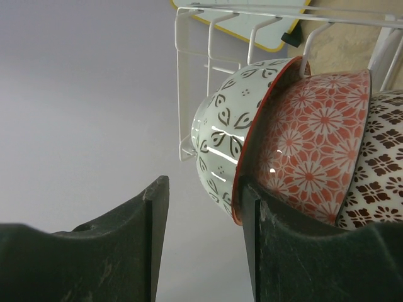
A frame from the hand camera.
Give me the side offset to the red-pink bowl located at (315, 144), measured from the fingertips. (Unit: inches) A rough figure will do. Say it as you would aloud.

Two inches to the right.

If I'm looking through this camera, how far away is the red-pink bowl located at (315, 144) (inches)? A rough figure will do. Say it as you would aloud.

Four inches.

